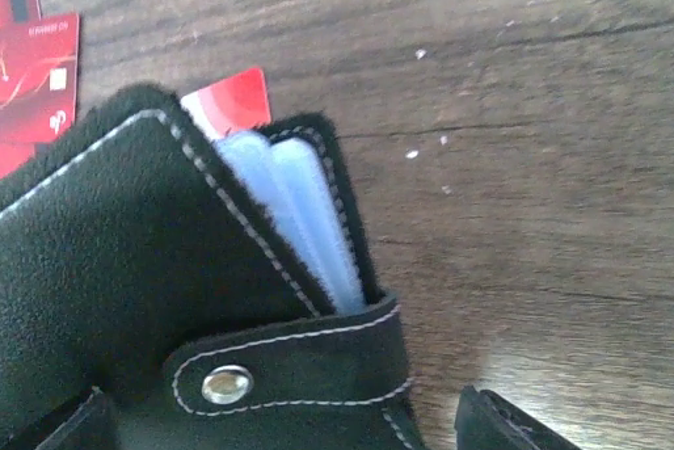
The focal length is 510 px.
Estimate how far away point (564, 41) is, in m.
0.12
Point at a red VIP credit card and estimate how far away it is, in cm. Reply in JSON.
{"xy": [20, 64], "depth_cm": 23.2}
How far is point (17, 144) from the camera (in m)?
0.23
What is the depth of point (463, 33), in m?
0.13
